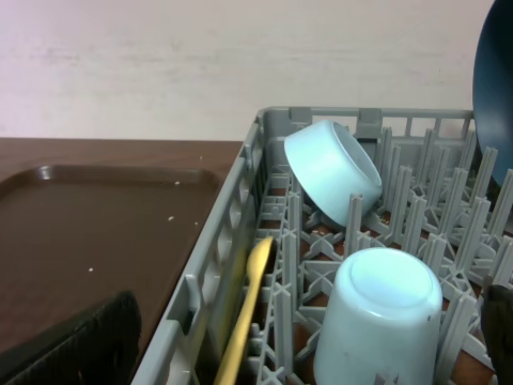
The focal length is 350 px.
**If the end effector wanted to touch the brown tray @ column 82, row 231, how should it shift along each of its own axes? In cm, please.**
24.9 centimeters left, then 13.1 centimeters down, then 25.9 centimeters forward

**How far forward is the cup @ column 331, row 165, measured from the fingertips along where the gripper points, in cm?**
approx. 22.8 centimeters

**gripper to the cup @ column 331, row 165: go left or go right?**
right

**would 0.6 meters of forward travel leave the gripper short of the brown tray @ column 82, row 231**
no

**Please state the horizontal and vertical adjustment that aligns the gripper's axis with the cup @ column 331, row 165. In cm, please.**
2.4 centimeters right, then 4.0 centimeters down

